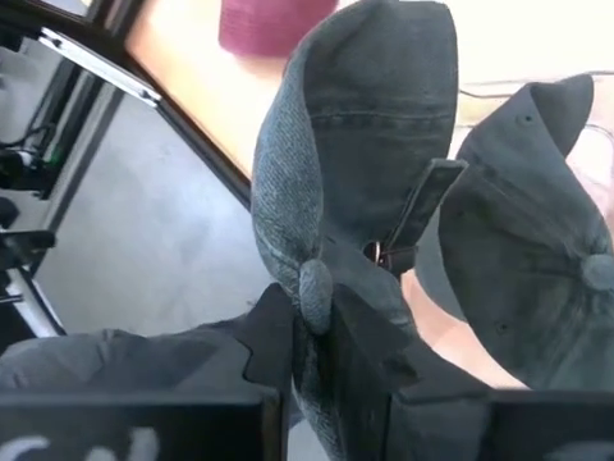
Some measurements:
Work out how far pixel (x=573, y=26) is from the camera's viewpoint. 342 millimetres
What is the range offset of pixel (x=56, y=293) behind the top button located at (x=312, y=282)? 2160 millimetres
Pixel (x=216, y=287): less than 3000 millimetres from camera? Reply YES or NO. YES
